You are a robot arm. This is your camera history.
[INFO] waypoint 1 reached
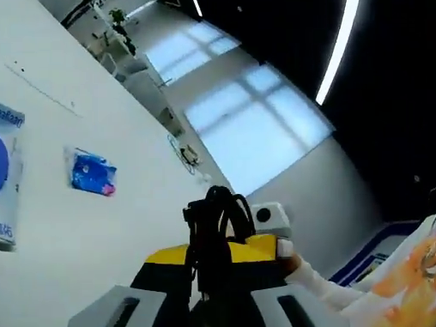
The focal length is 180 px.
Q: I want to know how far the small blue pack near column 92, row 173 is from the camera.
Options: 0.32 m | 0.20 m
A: 0.32 m
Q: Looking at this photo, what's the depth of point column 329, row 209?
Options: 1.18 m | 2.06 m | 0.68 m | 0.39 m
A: 2.06 m
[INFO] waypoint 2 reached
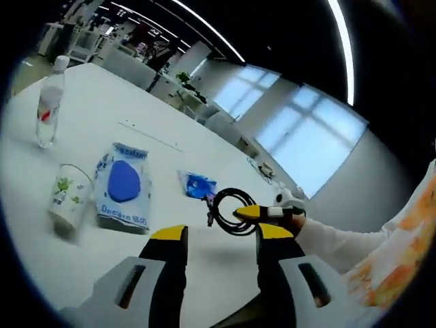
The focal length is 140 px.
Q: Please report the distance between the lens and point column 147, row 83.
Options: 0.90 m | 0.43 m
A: 0.90 m
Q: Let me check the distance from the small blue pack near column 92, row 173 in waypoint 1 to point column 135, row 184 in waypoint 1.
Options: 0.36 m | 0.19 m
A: 0.19 m
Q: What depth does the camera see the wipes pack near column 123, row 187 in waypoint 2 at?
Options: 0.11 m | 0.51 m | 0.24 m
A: 0.24 m
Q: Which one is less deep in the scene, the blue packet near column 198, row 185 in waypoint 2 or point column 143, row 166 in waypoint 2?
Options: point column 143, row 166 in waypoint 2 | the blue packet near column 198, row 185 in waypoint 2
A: point column 143, row 166 in waypoint 2
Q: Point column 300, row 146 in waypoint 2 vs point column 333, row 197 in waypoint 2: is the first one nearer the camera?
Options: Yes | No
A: No
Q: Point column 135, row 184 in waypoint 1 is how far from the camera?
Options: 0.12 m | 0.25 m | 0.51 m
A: 0.51 m
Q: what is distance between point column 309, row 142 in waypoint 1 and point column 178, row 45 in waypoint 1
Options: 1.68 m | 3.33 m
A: 3.33 m
